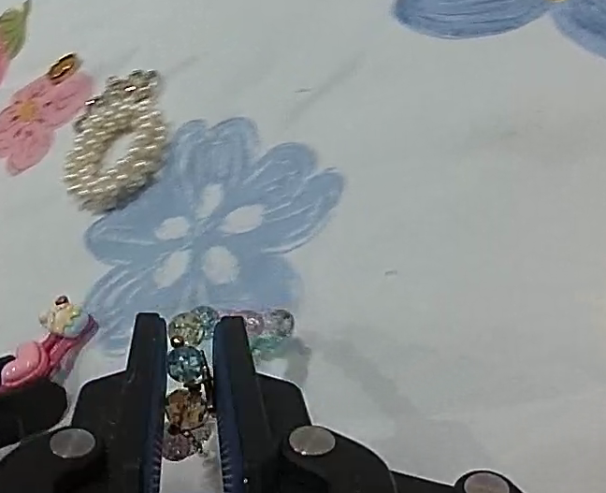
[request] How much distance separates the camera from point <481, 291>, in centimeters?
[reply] 16.8 cm
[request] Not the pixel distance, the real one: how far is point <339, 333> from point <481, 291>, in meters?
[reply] 0.045 m
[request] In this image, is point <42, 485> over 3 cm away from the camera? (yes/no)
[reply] yes
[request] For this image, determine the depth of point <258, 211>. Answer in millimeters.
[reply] 216 mm
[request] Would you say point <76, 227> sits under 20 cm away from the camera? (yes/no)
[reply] no
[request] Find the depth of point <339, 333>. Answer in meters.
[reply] 0.177 m
